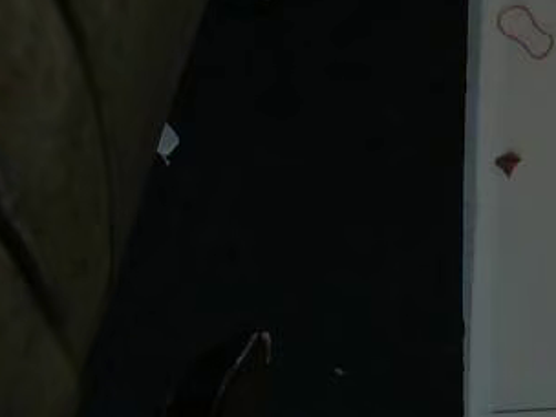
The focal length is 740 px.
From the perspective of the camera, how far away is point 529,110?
534mm

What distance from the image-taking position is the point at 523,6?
50.6cm

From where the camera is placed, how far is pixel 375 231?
0.576m

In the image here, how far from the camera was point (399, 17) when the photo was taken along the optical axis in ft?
1.701

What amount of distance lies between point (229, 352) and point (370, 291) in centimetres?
50.5

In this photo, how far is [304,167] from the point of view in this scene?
0.567 meters

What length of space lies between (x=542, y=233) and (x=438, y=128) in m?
0.123

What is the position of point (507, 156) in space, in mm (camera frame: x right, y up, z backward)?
(174, 40, -548)

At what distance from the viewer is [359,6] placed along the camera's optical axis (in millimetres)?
520

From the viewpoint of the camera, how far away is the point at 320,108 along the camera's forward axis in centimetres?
55.0

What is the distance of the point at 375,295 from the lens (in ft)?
1.950

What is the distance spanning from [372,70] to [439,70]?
0.049 m

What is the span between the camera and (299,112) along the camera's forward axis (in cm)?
55.4

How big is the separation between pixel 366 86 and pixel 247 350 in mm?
458

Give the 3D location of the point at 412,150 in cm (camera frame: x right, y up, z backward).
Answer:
(10.1, 4.3, -55.1)

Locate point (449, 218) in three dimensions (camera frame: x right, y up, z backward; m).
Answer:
(0.134, -0.008, -0.568)
